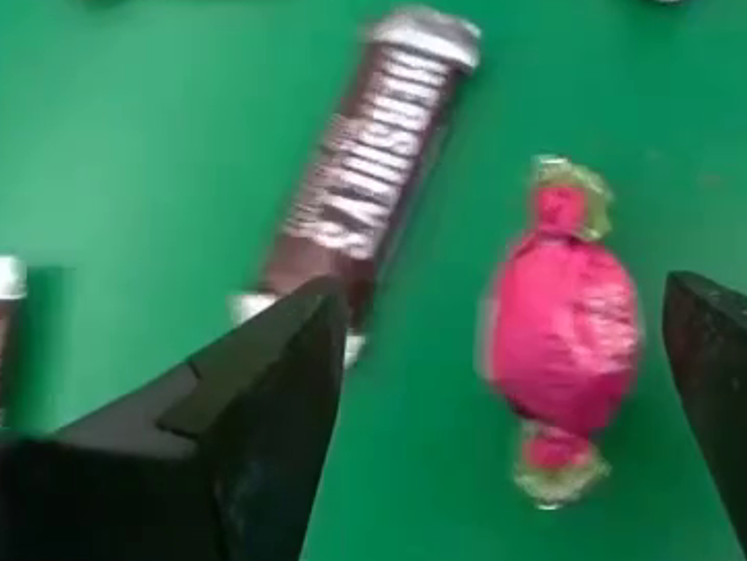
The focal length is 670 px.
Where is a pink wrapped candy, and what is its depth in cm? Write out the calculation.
Position in the image: (560, 328)
Edges: (559, 157), (559, 506)
Span in the image = 506 - 157 = 349 px
Physical span ≈ 7.0 cm
Depth = focal length · physical span / span in the image = 670 · 7.0 / 349 = 13.4 cm
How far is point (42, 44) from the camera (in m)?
0.199
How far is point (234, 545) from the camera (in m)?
0.065
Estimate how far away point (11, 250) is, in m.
0.184
